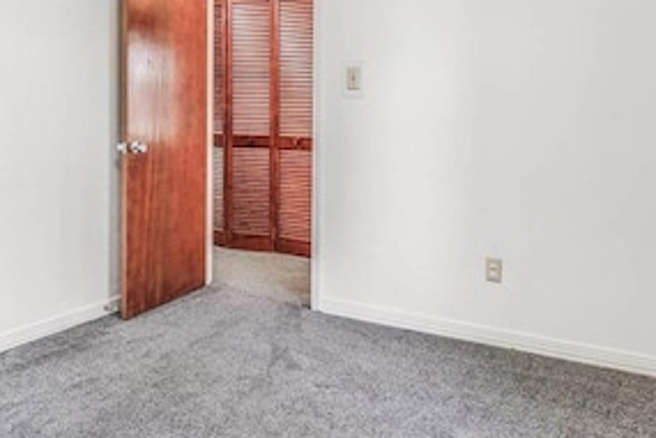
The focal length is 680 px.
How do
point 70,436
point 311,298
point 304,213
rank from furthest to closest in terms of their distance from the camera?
point 304,213
point 311,298
point 70,436

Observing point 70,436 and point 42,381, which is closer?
point 70,436

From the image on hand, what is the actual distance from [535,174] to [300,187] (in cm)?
220

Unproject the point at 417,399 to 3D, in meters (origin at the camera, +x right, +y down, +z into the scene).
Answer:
(0.32, 0.66, 2.73)

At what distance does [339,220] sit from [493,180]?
2.71 ft

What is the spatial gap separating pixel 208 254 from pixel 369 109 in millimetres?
1397

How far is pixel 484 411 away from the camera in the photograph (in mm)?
2661

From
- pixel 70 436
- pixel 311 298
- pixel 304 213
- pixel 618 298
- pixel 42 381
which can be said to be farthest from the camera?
pixel 304 213

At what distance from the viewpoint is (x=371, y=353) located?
3.19 meters

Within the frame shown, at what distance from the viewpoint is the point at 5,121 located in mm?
2823

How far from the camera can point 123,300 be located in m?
3.41

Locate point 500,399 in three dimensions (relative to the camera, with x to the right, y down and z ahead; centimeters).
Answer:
(62, 66, 277)

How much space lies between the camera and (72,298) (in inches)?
130

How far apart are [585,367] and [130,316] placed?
2.11 m

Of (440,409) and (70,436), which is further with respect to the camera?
(440,409)

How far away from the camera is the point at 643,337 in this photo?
312 cm

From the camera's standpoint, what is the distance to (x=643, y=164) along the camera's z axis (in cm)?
300

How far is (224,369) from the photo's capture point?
2893 millimetres

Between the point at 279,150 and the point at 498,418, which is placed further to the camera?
the point at 279,150

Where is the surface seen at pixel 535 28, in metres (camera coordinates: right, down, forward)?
(0.91, -0.86, 3.10)

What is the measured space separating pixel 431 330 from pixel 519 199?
78cm

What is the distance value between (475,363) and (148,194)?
1.77 m

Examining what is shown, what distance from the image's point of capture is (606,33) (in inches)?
117
